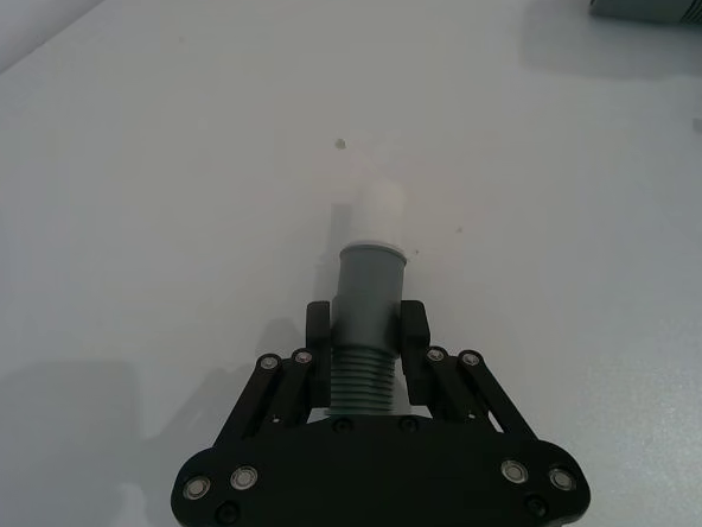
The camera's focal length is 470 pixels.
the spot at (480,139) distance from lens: 21.8 centimetres
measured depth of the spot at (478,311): 18.2 centimetres
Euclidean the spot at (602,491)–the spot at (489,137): 15.0 centimetres
